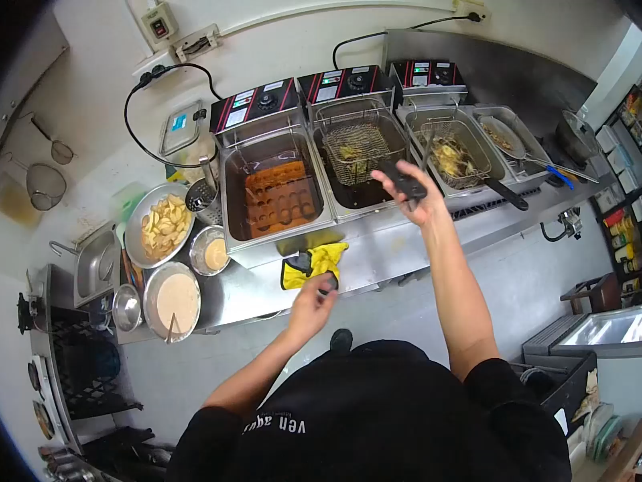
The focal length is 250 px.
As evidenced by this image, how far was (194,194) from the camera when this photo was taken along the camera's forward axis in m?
0.691

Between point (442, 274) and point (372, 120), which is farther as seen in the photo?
point (372, 120)

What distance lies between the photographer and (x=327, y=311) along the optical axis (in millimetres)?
419

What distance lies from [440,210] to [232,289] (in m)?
0.602

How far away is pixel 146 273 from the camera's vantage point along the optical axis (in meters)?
0.713

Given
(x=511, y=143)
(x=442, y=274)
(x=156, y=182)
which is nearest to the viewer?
(x=442, y=274)

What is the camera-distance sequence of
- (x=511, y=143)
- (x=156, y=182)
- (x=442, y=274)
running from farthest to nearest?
(x=156, y=182)
(x=511, y=143)
(x=442, y=274)

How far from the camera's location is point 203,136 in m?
0.657

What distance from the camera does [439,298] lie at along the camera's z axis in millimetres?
356

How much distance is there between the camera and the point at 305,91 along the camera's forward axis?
1.910 ft

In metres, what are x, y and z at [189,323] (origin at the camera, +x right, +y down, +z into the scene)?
(-0.401, 0.241, 0.636)

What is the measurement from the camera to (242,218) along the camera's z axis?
0.696m

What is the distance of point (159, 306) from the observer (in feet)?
2.126

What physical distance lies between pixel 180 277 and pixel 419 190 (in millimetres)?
685

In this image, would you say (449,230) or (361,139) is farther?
(361,139)

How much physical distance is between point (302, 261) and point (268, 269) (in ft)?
0.377

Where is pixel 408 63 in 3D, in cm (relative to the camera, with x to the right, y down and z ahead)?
(25.1, -54.2, 56.6)

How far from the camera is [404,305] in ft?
4.640

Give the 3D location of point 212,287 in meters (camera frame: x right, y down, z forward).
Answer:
(-0.336, 0.139, 0.698)

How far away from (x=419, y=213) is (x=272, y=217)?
1.461 ft

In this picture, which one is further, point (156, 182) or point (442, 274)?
point (156, 182)

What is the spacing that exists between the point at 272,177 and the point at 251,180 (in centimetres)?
7.0

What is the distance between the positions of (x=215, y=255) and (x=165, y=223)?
0.252m
